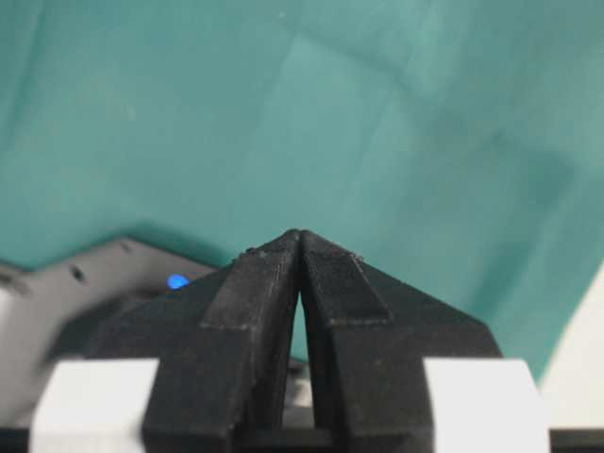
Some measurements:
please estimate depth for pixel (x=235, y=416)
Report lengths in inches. 3.2 inches
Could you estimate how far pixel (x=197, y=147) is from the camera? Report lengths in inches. 16.9 inches
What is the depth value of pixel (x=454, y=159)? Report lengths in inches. 18.0 inches
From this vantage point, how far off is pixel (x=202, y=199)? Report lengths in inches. 17.3 inches
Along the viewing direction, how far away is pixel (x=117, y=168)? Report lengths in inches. 16.7 inches
